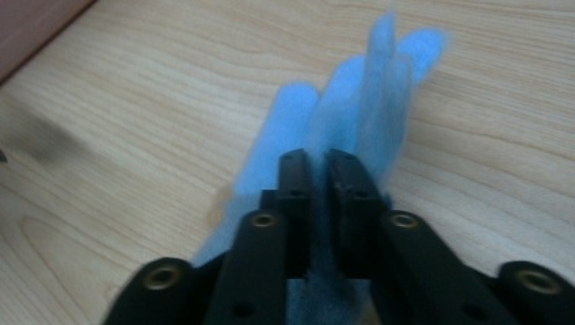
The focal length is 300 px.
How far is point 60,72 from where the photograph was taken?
0.577 ft

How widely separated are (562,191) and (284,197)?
104 mm

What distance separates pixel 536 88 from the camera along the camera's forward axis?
0.125 metres

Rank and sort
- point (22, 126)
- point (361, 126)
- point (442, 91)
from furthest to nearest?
point (22, 126)
point (442, 91)
point (361, 126)

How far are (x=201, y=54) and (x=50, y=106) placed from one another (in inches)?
3.51

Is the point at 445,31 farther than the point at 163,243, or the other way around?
the point at 445,31

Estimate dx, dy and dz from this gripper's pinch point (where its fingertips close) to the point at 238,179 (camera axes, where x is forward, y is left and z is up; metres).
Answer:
(0.003, 0.028, 0.000)

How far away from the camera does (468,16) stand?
0.149 metres

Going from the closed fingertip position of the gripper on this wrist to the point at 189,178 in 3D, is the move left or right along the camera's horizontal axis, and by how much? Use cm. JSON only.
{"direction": "left", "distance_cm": 5.2}

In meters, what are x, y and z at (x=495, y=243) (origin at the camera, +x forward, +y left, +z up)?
(0.101, -0.072, -0.028)

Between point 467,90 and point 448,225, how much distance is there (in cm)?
6.4

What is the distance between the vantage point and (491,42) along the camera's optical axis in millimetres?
140

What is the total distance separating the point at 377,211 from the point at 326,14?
13.1 cm

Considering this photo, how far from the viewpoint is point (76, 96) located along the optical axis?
16.4 cm

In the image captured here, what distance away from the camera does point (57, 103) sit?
164 mm

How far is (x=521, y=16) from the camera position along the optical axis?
0.145m

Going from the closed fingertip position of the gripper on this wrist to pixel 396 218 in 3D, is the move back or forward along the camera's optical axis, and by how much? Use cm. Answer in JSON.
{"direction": "back", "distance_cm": 4.0}

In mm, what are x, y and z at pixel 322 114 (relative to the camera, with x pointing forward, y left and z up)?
(111, -13, 18)

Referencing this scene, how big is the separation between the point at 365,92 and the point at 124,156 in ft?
0.375

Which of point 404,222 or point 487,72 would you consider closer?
point 404,222

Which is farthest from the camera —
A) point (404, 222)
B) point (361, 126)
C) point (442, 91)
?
point (442, 91)

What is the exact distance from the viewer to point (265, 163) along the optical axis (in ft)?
0.352

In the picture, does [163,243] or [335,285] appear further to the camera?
[163,243]

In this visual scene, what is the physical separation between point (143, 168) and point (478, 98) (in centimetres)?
15.3

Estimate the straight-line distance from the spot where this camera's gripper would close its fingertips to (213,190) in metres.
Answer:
0.043

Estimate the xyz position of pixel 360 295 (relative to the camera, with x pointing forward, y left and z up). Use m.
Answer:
(0.083, -0.021, -0.038)

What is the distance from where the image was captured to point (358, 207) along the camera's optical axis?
0.076m
